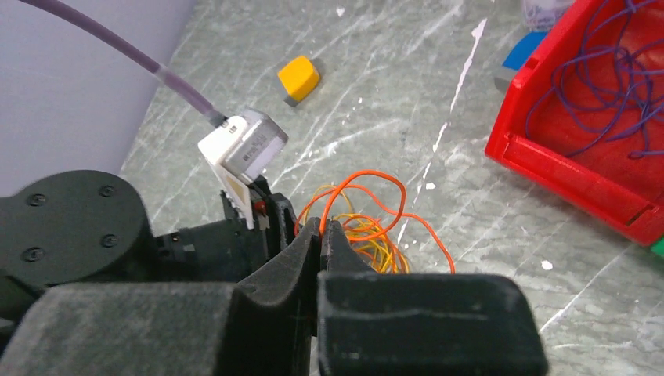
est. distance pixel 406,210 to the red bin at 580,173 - 14.1cm.
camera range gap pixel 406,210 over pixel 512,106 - 8.4cm.
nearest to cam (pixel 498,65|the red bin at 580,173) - The red bin at 580,173.
